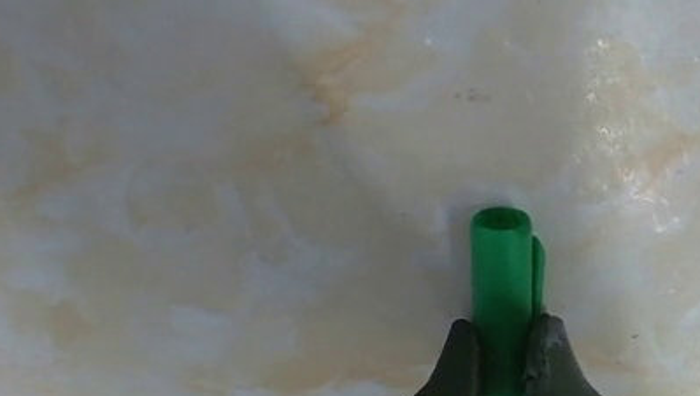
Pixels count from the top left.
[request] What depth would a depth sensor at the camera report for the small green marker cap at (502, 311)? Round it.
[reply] 13 cm, roughly.
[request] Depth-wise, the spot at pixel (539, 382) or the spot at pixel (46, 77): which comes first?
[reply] The nearer one is the spot at pixel (539, 382).
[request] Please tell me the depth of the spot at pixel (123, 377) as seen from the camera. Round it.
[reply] Somewhere near 17 cm.
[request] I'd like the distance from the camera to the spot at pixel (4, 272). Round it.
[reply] The depth is 16 cm.
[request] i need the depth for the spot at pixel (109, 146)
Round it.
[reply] It's roughly 14 cm from the lens.
